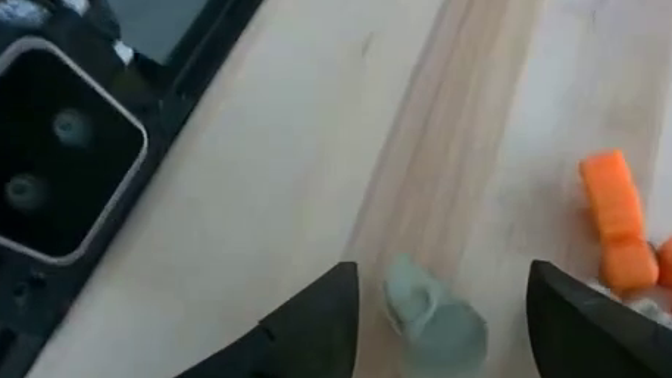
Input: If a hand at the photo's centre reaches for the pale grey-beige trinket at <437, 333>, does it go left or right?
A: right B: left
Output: A
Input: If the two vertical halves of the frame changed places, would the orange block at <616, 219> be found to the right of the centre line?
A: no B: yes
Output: A
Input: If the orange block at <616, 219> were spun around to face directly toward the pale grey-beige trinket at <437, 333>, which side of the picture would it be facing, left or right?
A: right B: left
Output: B
